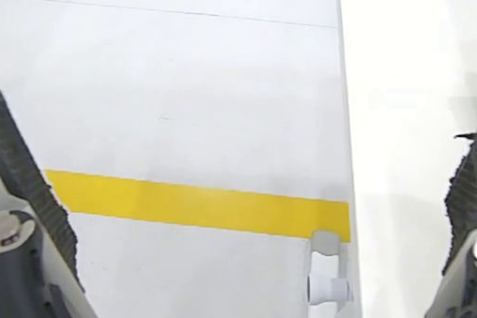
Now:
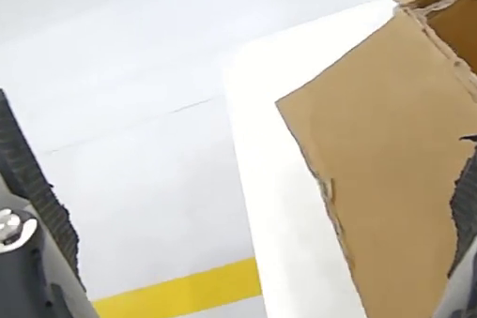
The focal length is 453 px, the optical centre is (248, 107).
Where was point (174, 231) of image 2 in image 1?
[140, 130]
